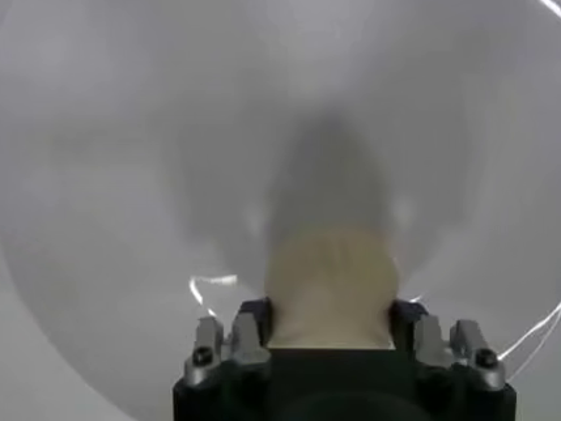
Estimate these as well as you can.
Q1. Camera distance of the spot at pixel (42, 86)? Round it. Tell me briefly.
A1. That's 22 centimeters.

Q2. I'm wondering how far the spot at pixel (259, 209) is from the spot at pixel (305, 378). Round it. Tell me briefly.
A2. Approximately 11 centimeters.

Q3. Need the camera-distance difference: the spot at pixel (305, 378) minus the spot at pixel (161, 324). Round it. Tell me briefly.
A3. Approximately -10 centimeters.

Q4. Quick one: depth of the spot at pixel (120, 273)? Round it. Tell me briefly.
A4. Around 24 centimeters.

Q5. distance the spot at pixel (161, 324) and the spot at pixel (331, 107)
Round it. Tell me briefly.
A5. Somewhere around 15 centimeters.

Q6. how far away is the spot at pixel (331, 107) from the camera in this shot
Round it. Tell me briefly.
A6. The depth is 24 centimeters.

